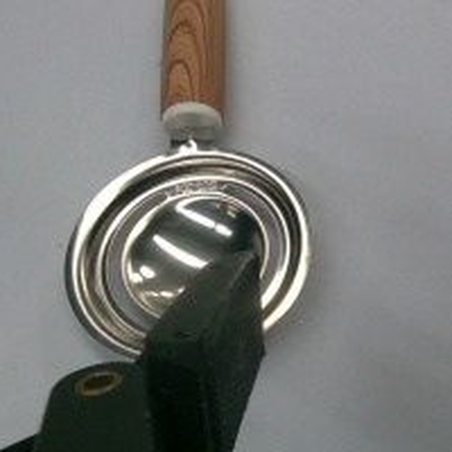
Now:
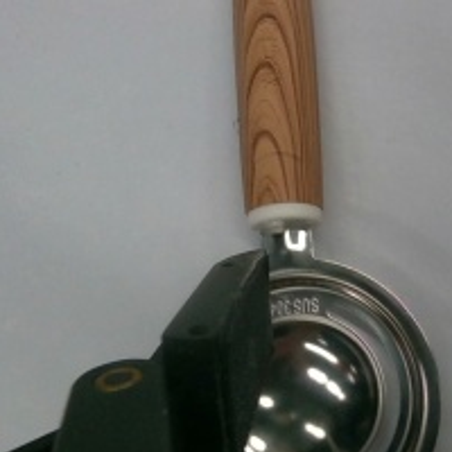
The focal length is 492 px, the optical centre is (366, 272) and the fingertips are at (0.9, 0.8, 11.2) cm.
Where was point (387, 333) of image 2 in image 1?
[276, 210]
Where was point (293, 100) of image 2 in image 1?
[203, 42]
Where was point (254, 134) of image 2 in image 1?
[170, 63]
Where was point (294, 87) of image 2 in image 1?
[205, 37]
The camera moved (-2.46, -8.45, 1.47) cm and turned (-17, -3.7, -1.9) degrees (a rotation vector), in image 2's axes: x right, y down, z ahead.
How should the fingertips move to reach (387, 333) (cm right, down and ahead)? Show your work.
Same point in image 1: (276, 210)
Lens distortion: small
With the camera's turn undone = (276, 210) rotated by (17, 3.7, 1.9) degrees = (307, 50)
Shift in y = 50 - 333 = -283 px
Pixels from centre = 50 - 272 = -222 px
Depth = (focal length * move down - pixels from centre * move ahead) / shift = (492 * (-8.45) - (-222) * 1.47) / (-283) = (-4157.4 - (-326.34)) / (-283) = -3831.06 / (-283) = 13.5 cm
Right of the camera = (x - centre x) * depth / focal length = (387 - 366) * 13.5 / 492 = 0.6 cm
Down from the camera = (y - centre y) * depth / focal length = (333 - 272) * 13.5 / 492 = 1.7 cm
Offset = (right, down, depth) - fingertips = (0.6, 1.7, 13.5) - (0.9, 0.8, 11.2) = (-0.3, 0.9, 2.3) cm
Between the fingers? no
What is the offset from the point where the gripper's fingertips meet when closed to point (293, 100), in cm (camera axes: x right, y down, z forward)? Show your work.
Same point in image 1: (203, 42)
Lens distortion: small
With the camera's turn undone = (203, 42) rotated by (17, 3.7, 1.9) degrees = (218, -170)
Shift in y = -170 - 100 = -270 px
Pixels from centre = -170 - 272 = -442 px
Depth = (focal length * move down - pixels from centre * move ahead) / shift = (492 * (-8.45) - (-442) * 1.47) / (-270) = (-4157.4 - (-649.74)) / (-270) = -3507.66 / (-270) = 13.0 cm
Right of the camera = (x - centre x) * depth / focal length = (293 - 366) * 13.0 / 492 = -1.9 cm
Down from the camera = (y - centre y) * depth / focal length = (100 - 272) * 13.0 / 492 = -4.5 cm
Offset = (right, down, depth) - fingertips = (-1.9, -4.5, 13.0) - (0.9, 0.8, 11.2) = (-2.8, -5.3, 1.8) cm
Between the fingers? no
